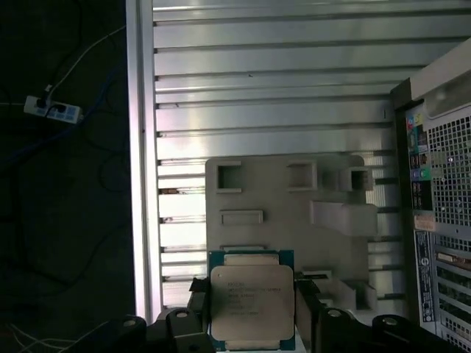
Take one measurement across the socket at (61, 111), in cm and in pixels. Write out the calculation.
True size ≈ 24.6 cm
Opposite edges: (25, 103), (81, 116)
Size in pixels = √((81 - 25)² + (116 - 103)²) = 57 px
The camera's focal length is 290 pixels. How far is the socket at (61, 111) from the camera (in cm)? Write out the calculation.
Distance = focal length × true size / size in pixels = 290 × 24.6 / 57 = 125.2 cm
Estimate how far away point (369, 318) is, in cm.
38.5
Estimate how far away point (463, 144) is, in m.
0.294
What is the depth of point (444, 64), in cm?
29.4
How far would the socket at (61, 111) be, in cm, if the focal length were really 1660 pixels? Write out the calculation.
Distance = focal length × true size / size in pixels = 1660 × 24.6 / 57 = 716.4 cm
